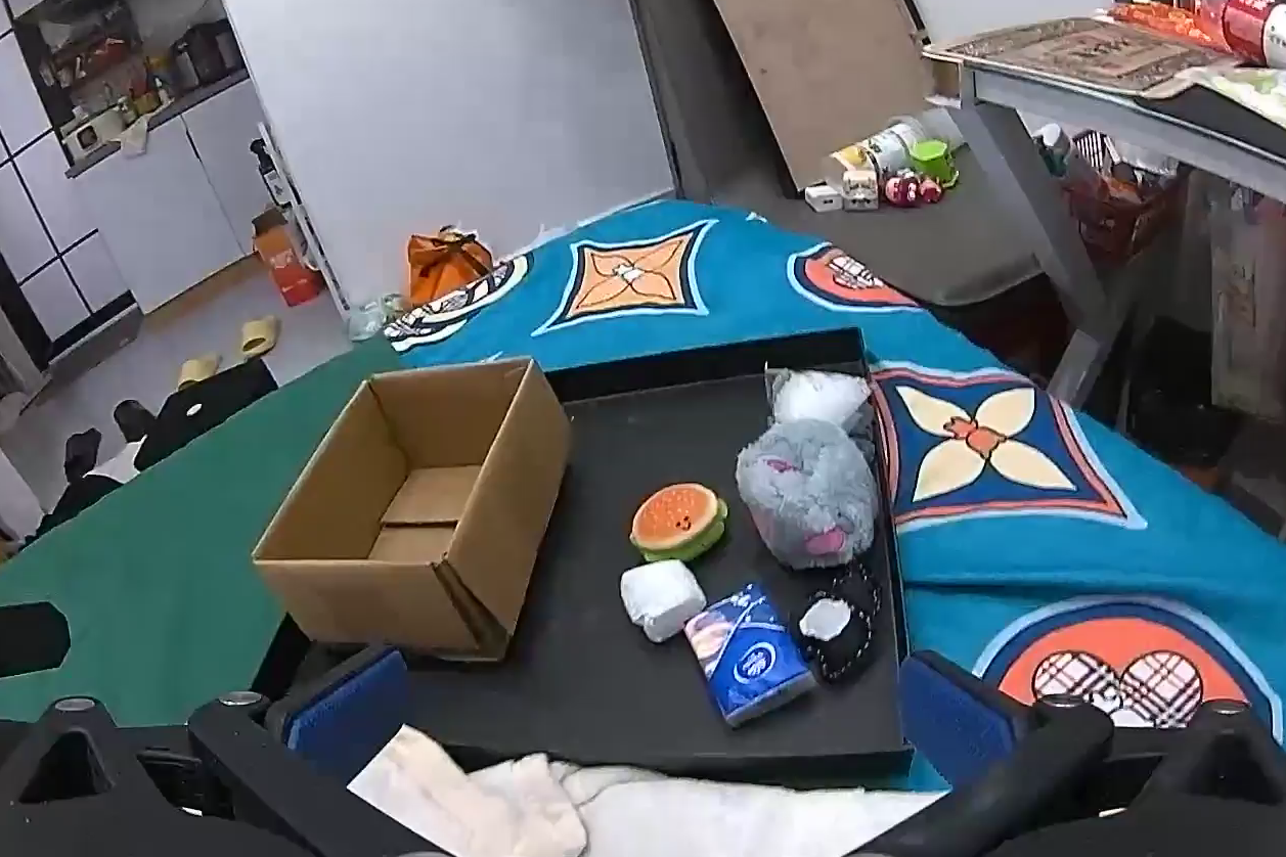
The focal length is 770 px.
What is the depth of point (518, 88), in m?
1.662
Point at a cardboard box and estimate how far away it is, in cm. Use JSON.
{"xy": [409, 530], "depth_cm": 56.9}
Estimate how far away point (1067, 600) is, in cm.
39.6
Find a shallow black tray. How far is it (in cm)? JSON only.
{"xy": [579, 687], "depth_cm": 43.6}
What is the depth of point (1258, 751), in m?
0.063
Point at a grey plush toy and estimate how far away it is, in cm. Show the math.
Pixel: (807, 484)
Opposite edges: (754, 522), (866, 466)
Apparent span = √((866 - 754)² + (522 - 466)²) = 125 px
True span ≈ 7.4 cm
Depth = focal length · true span / apparent span = 770 · 7.4 / 125 = 45.6 cm
